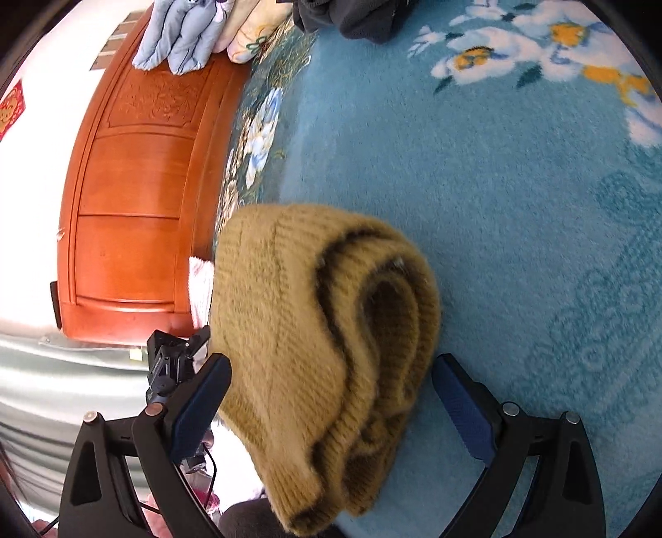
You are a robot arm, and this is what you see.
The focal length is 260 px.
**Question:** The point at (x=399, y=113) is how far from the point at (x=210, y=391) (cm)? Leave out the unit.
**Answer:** 18

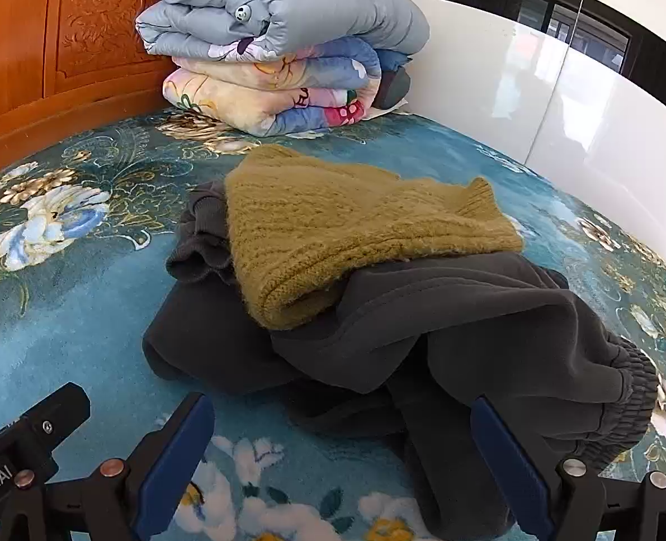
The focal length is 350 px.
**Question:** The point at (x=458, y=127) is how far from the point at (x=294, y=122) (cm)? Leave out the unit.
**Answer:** 87

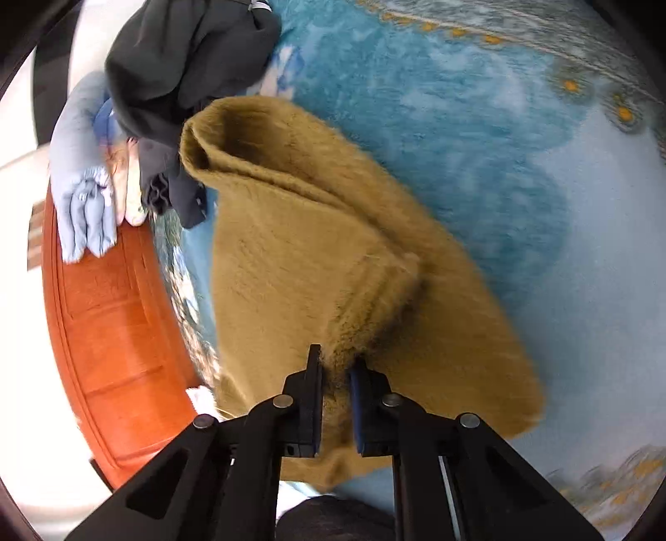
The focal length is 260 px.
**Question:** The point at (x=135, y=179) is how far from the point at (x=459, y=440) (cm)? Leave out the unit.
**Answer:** 97

